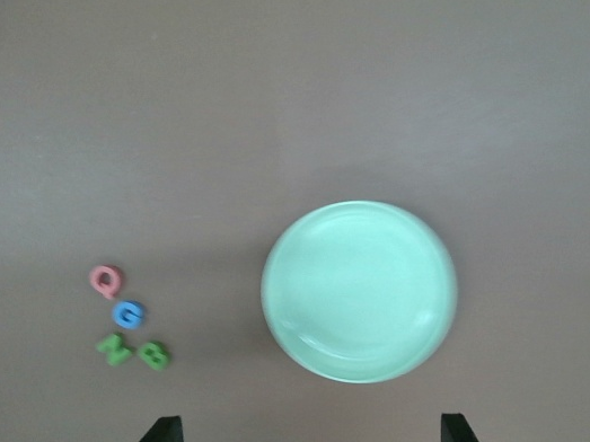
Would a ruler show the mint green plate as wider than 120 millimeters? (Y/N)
Y

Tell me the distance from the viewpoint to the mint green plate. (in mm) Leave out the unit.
481

